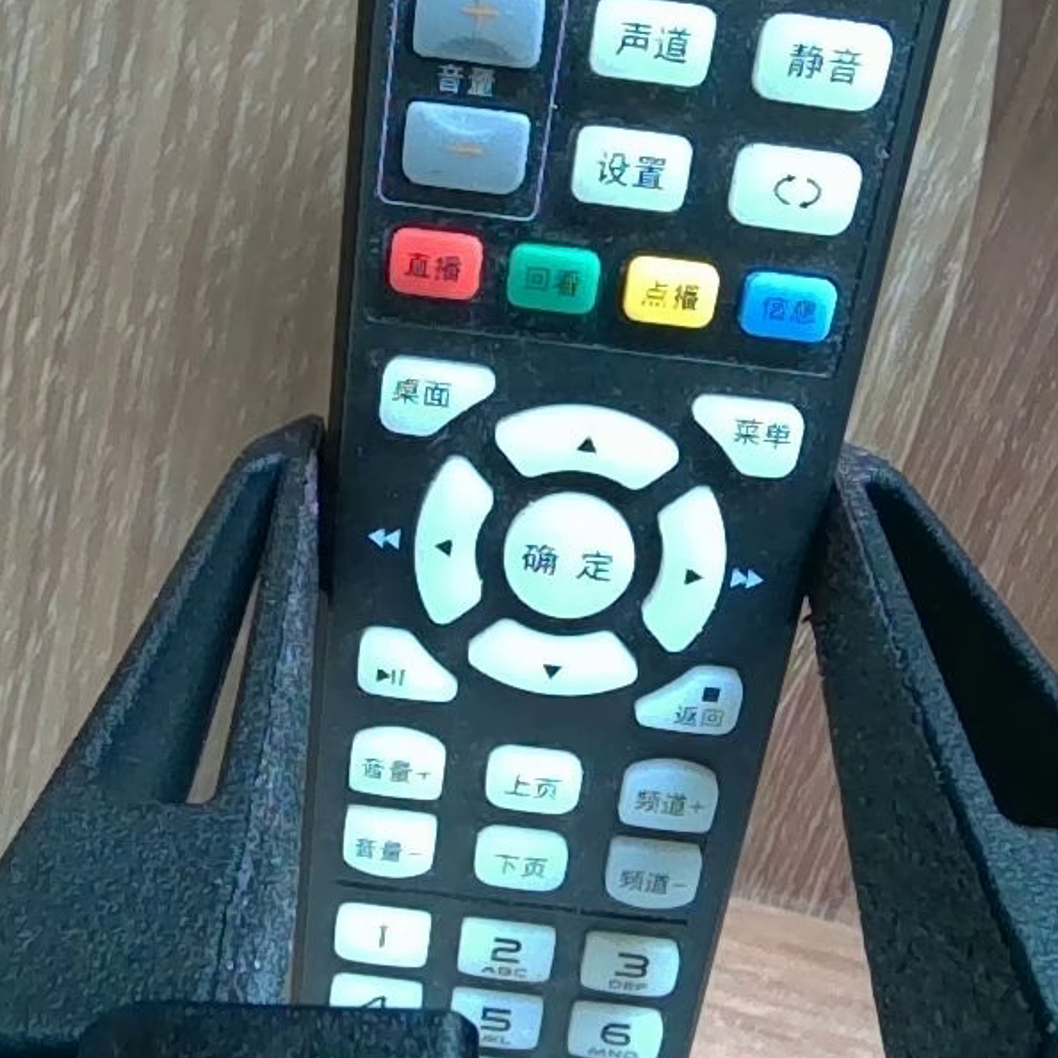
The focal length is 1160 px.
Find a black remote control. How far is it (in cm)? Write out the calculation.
Position in the image: (640, 175)
Endpoints: (328, 449), (828, 486)
Apparent size = √((828 - 328)² + (486 - 449)²) = 501 px
Actual size ≈ 4.6 cm
Depth = focal length × actual size / apparent size = 1160 × 4.6 / 501 = 10.7 cm
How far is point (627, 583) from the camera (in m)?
0.109
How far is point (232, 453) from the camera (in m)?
0.149
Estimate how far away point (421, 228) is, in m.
0.101
